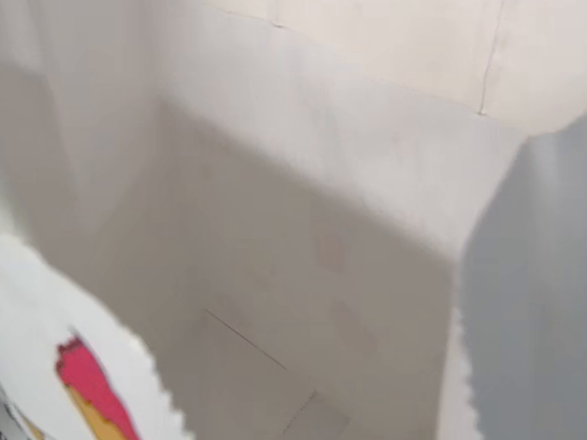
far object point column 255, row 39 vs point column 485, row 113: Point column 255, row 39
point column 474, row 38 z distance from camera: 16.4 centimetres
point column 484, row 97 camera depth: 17.0 centimetres
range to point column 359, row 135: 20.1 centimetres
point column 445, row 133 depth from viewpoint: 18.1 centimetres
